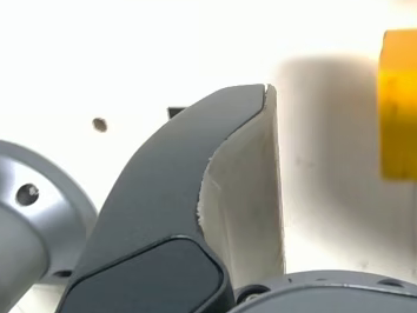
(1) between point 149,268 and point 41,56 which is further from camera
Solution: point 41,56
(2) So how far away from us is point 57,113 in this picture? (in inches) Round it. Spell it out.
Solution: ten inches
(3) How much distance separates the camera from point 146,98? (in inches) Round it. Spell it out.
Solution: nine inches
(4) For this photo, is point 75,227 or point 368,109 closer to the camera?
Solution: point 368,109
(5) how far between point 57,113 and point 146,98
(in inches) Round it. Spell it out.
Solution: two inches
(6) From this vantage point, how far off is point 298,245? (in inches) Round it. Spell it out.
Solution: nine inches
